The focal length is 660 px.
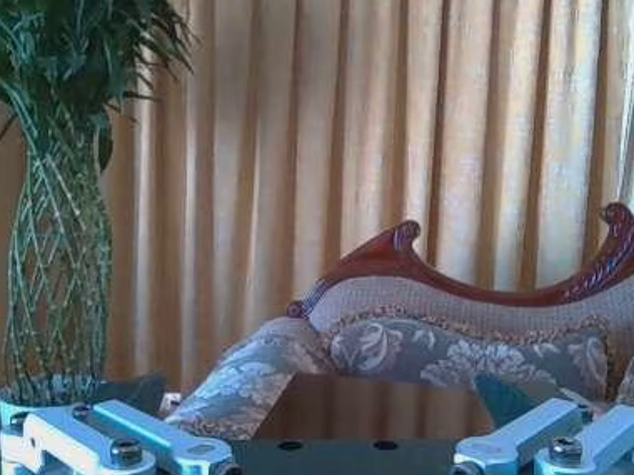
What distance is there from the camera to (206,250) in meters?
2.542

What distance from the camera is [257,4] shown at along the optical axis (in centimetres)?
242.4

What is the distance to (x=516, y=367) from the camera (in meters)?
1.607

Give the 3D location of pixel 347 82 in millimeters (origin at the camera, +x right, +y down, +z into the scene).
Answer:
(111, -570, 2415)

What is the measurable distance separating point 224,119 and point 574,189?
4.218 ft

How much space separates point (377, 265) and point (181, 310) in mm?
1008

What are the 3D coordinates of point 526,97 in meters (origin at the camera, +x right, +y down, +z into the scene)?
(0.725, -0.487, 2.305)

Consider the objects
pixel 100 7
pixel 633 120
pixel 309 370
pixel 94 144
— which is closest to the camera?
pixel 309 370

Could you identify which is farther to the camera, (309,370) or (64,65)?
(64,65)

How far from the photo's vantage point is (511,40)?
2.303m

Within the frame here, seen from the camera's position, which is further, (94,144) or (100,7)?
(94,144)

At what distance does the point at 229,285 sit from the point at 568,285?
4.157 ft

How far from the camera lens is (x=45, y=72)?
1.766 metres

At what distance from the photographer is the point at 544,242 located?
2.356 meters

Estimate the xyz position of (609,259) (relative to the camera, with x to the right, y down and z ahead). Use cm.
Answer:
(80.0, 5.9, 182.8)

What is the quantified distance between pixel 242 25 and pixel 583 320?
1.576m

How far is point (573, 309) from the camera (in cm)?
179.2

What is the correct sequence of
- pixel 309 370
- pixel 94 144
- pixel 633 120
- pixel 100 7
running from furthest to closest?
pixel 633 120
pixel 94 144
pixel 100 7
pixel 309 370

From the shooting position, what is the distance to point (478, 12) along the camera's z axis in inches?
90.63

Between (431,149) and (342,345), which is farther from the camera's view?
(431,149)

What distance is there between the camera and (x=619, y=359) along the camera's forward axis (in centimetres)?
164.2

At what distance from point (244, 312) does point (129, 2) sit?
1.252 metres

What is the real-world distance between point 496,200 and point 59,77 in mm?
1508
